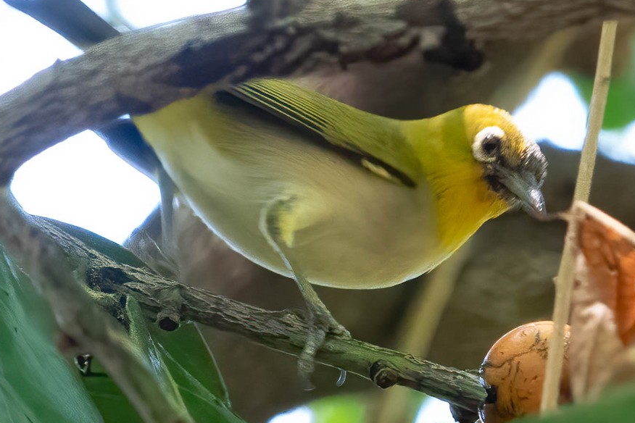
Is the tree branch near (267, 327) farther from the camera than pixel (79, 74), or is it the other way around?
The tree branch near (267, 327)
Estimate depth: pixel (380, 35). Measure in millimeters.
Around 181 mm
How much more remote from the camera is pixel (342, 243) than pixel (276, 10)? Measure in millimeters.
Around 101 mm
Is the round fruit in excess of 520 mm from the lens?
No
